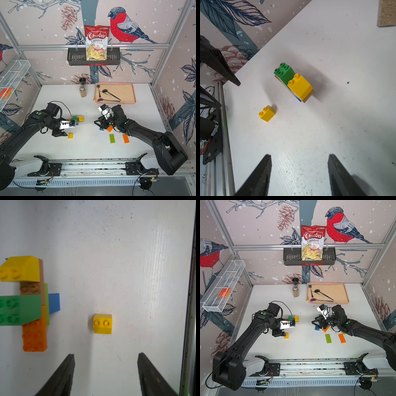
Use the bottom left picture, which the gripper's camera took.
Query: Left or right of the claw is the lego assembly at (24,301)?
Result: left
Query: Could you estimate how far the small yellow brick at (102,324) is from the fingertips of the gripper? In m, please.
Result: 0.088 m
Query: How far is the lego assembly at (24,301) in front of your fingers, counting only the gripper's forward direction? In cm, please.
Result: 5.0 cm
